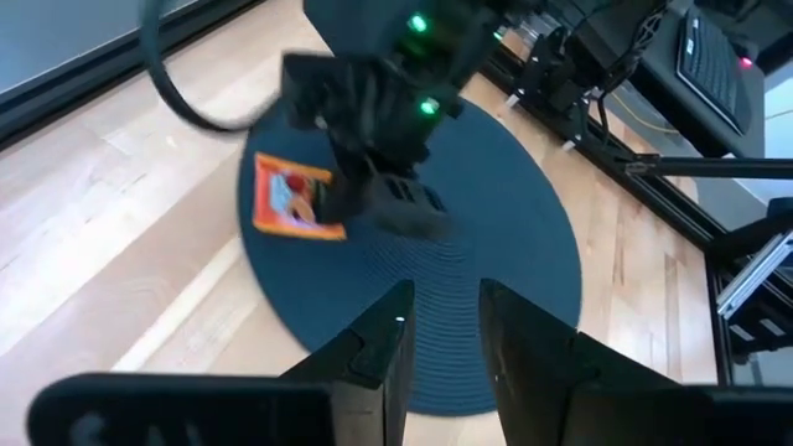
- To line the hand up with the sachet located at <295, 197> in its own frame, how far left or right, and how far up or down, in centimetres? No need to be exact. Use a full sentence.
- The in-plane displacement from the gripper axis to the sachet located at <295, 197> amounts to 10 centimetres to the left and 4 centimetres down.
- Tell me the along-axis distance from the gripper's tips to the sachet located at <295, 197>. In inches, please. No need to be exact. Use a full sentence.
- Counting only the direction the gripper points, the sachet located at <295, 197> is ahead of the jaw tips by 9 inches.
